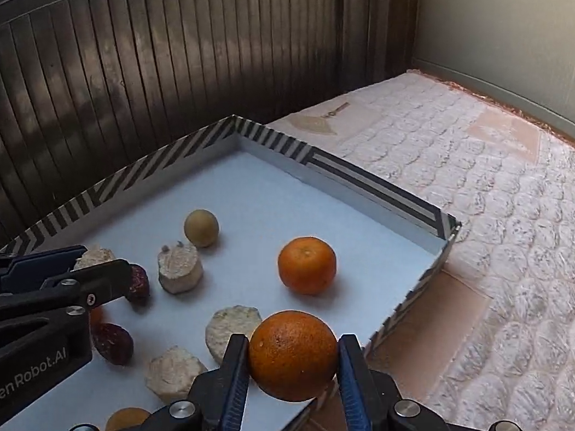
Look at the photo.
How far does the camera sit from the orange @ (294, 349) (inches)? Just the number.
4
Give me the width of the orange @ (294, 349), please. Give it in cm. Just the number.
3
